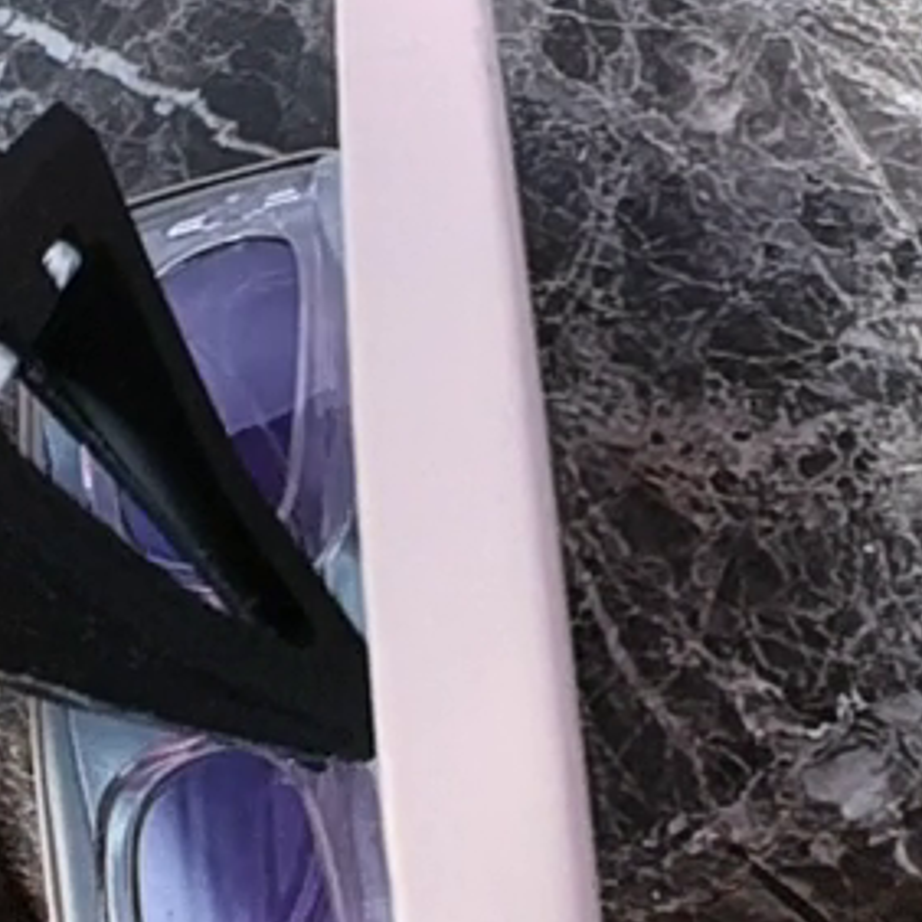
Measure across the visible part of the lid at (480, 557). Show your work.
True size ~ 1.5 cm
Endpoints: (363, 570), (562, 548)
Size in pixels = sqrt((562 - 363)**2 + (570 - 548)**2) = 200 px
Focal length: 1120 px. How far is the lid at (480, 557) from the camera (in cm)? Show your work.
Distance = focal length * true size / size in pixels = 1120 * 1.5 / 200 = 8.4 cm
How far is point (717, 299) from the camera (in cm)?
17.2
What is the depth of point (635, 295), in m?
0.174
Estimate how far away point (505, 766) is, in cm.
8.0
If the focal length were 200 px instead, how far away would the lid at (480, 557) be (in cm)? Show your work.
Distance = focal length * true size / size in pixels = 200 * 1.5 / 200 = 1.5 cm
